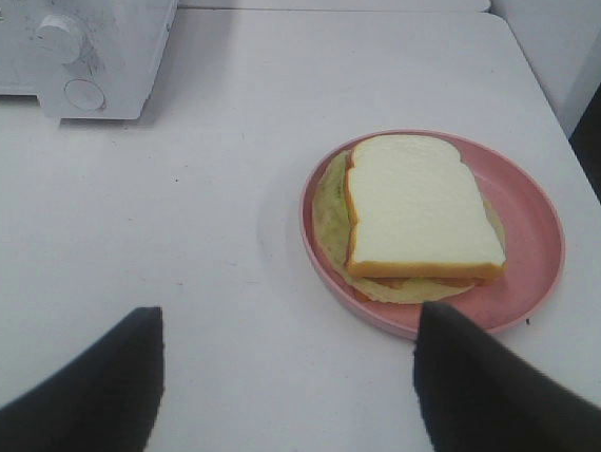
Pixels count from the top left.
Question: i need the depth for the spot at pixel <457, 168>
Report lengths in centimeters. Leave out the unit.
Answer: 43.1

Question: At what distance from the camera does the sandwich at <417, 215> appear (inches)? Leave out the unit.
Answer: 15.7

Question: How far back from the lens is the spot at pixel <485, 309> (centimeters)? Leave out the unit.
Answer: 40.5

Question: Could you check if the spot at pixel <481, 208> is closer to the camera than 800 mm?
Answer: yes

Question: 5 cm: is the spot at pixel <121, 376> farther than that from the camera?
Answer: yes

